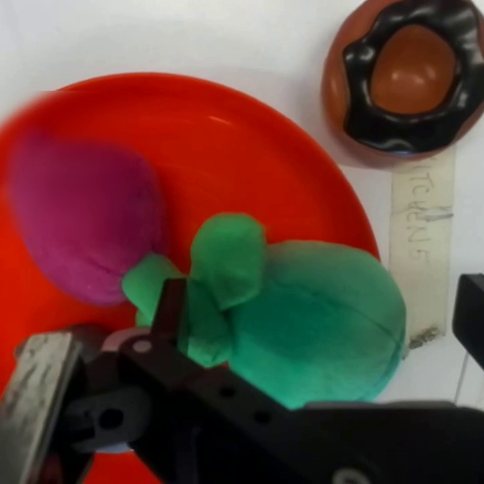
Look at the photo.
[request] Wedging a spacer between the brown donut toy and the magenta plush ball, should it be placed just right or left of the magenta plush ball in the image?
[reply] Right.
[request] Which of the image's two halves, left or right, should you print if you want the brown donut toy in the print?
[reply] Right.
[request] Treated as a south-up map, would the brown donut toy lie to the north of the magenta plush ball?
[reply] No.
